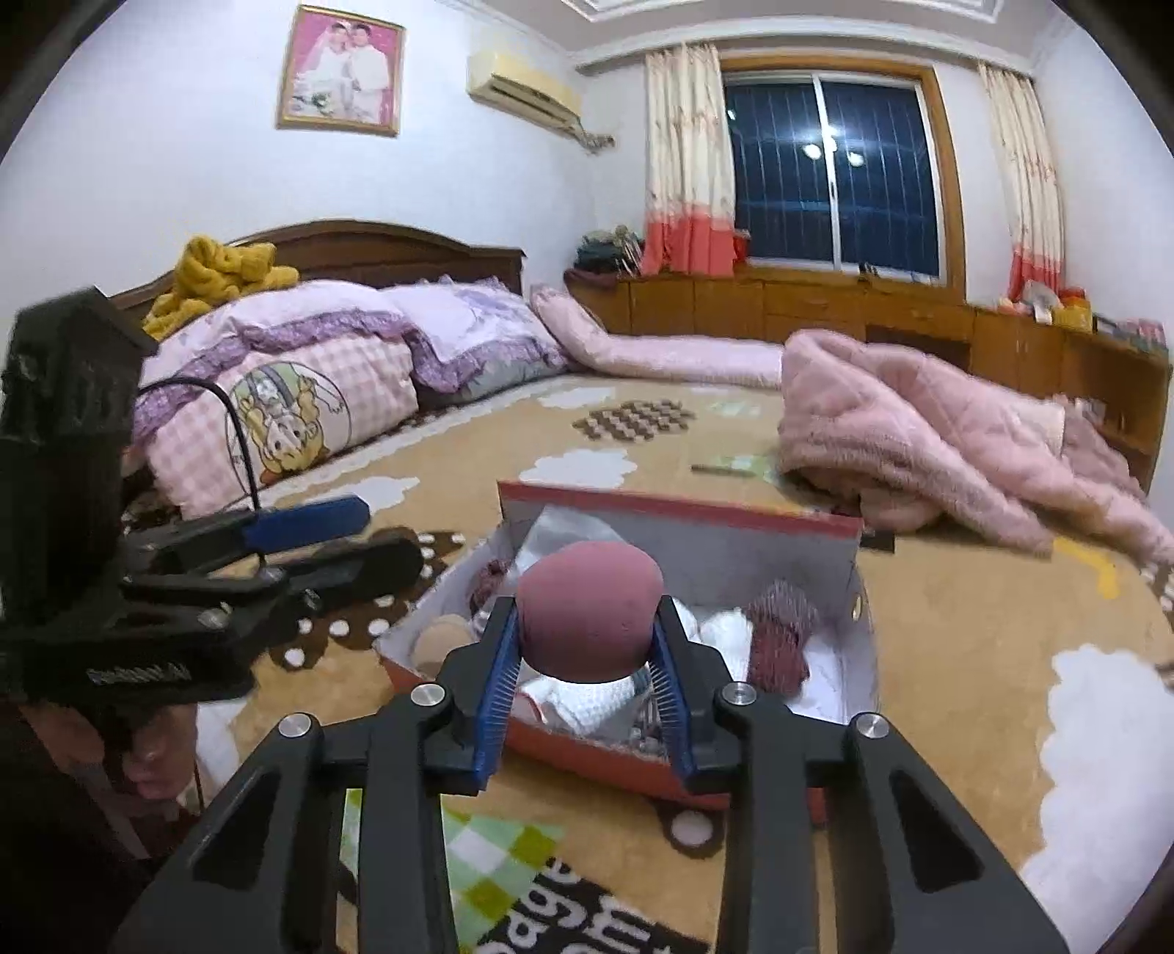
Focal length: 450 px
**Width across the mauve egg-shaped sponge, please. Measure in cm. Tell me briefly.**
3 cm wide.

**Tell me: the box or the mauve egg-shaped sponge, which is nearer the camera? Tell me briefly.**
The mauve egg-shaped sponge is nearer the lens.

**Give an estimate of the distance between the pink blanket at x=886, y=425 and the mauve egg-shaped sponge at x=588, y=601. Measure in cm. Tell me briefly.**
The distance is about 44 cm.

